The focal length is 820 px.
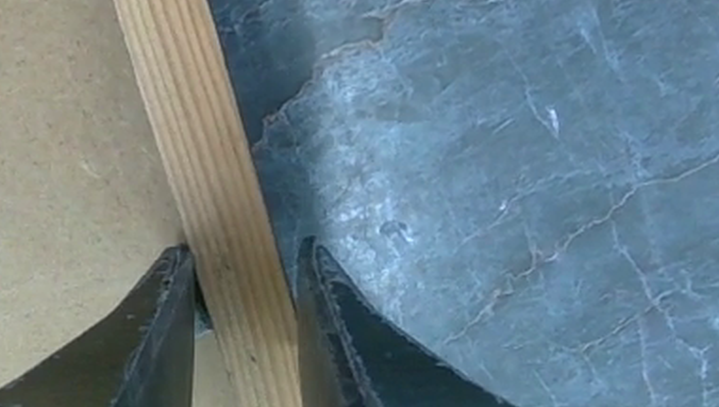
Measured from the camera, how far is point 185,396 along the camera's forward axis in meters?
0.148

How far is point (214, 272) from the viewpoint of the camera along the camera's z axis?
0.467 ft

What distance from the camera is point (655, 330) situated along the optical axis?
18.0 cm

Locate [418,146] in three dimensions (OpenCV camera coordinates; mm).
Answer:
(11, -11, 162)

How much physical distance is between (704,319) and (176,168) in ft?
0.379

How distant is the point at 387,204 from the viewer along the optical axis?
0.537ft

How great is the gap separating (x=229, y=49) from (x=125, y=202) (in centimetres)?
3.6

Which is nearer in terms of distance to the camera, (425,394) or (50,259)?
(425,394)

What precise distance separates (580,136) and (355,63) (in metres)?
0.047

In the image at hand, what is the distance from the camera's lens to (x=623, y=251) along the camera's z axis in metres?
0.174

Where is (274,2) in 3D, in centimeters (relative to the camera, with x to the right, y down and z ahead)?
(-1.6, -3.8, 15.0)

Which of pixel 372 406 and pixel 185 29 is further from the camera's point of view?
pixel 185 29

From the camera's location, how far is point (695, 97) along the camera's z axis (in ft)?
0.552

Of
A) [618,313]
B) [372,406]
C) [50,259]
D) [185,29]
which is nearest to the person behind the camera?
[372,406]

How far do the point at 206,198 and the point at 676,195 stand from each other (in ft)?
0.314

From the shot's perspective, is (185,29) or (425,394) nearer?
(425,394)

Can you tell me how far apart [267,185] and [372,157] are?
2.1 cm

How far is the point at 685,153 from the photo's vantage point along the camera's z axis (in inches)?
6.74

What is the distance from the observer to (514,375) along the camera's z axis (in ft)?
0.582

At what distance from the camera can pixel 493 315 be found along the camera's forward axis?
17.3 cm

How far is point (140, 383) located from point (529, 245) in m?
0.100

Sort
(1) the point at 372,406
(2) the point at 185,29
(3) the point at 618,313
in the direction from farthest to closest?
(3) the point at 618,313
(2) the point at 185,29
(1) the point at 372,406

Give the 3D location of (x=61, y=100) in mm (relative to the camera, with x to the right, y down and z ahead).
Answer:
(-56, -19, 148)
